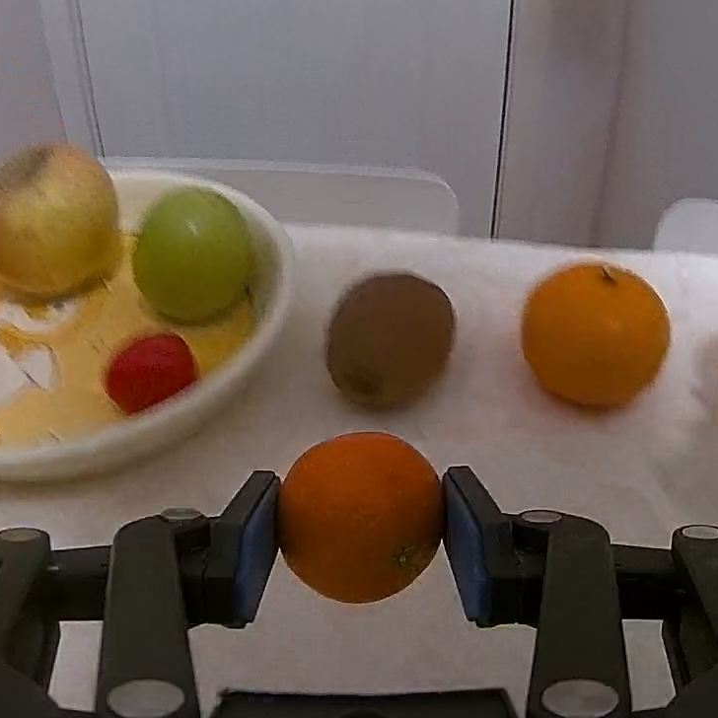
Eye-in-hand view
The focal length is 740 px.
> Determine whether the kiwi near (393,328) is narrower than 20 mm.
Nope
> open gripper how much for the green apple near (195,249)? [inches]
Something like 2.0 in.
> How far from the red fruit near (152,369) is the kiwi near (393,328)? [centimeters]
9.1 cm or so.
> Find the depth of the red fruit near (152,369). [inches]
Roughly 10.4 in.
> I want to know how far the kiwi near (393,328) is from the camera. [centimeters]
Its depth is about 28.0 cm.
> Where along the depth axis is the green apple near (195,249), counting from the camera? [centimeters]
Somewhere near 29.6 cm.
